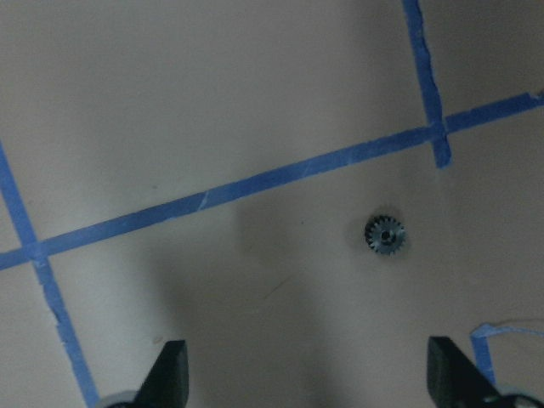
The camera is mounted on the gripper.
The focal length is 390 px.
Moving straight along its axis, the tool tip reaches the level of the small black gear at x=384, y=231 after 7.5 cm.
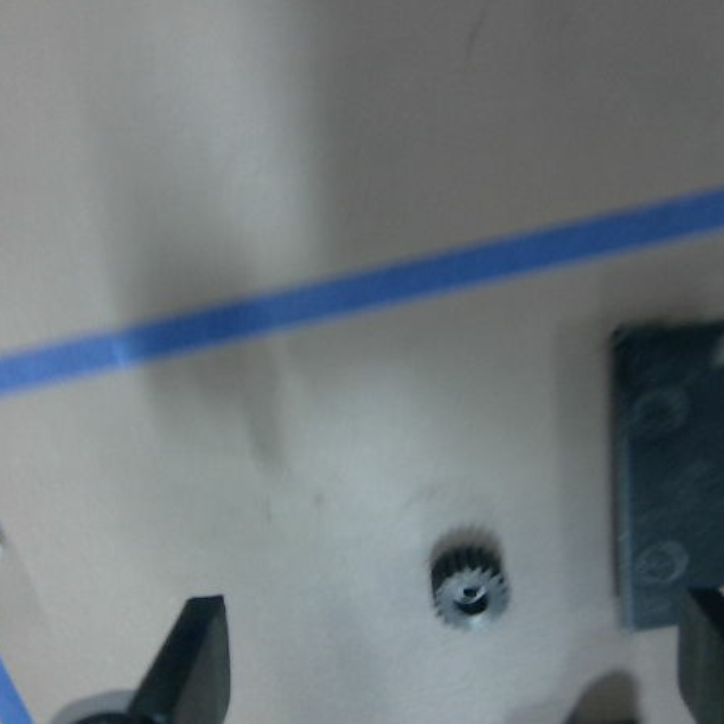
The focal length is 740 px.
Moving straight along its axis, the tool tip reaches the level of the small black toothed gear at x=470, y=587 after 4.6 cm.
